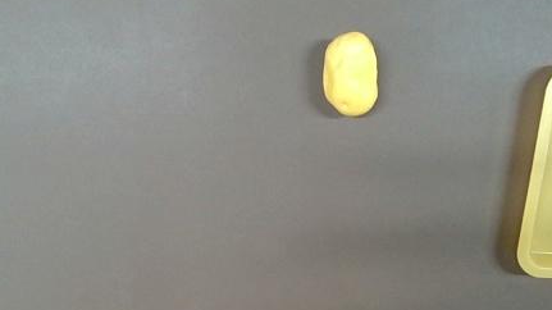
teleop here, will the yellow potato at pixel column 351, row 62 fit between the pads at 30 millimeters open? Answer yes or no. No.
